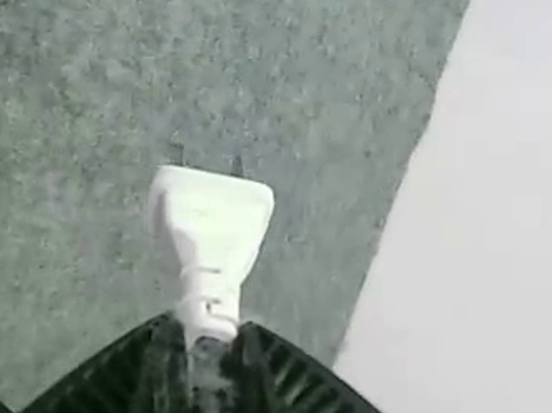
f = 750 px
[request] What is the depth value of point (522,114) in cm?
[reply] Depth: 54.5 centimeters.
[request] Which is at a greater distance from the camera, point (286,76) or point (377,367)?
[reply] Point (377,367), it's more distant.
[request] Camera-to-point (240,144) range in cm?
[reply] About 44.6 centimeters from the camera.
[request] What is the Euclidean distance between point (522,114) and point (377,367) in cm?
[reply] approx 21.0 centimeters
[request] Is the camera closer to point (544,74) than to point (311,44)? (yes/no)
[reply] No.
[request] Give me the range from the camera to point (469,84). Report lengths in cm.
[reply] It's roughly 57.8 centimeters from the lens.
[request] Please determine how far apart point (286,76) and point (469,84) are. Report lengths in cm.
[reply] About 18.1 centimeters, straight-line.
